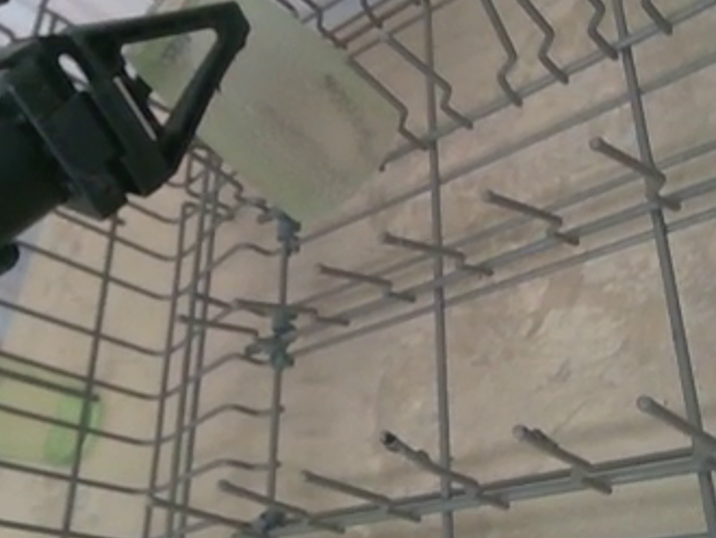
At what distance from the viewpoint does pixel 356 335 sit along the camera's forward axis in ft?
1.573

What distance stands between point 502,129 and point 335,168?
0.369 feet

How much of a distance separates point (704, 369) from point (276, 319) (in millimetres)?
242

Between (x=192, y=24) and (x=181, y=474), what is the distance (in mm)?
302

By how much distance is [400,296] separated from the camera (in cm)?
46.1

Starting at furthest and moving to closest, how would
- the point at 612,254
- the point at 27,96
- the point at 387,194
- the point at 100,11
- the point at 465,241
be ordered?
the point at 100,11 → the point at 387,194 → the point at 465,241 → the point at 612,254 → the point at 27,96

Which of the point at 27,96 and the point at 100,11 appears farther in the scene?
the point at 100,11

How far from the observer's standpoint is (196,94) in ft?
1.118

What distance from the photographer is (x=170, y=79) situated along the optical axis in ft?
1.160

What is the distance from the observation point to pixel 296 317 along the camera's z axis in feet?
1.692

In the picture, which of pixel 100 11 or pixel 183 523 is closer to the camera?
pixel 183 523

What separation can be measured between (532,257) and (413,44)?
19.1 centimetres

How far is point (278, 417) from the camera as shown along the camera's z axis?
487 mm

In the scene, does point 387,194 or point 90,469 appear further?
point 90,469

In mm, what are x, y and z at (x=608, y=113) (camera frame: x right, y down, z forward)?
(122, -76, 417)

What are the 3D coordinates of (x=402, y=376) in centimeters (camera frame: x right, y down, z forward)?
(2.3, 5.6, 44.9)

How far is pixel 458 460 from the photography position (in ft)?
1.334

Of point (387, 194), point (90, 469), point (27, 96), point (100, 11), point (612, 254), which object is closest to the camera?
point (27, 96)

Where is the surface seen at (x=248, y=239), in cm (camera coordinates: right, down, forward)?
(-7.5, -2.0, 58.3)

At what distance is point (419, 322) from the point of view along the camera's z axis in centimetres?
45.4

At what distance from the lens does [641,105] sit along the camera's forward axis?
380 millimetres

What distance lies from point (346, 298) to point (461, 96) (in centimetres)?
13.4

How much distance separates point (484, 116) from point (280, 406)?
0.202 m
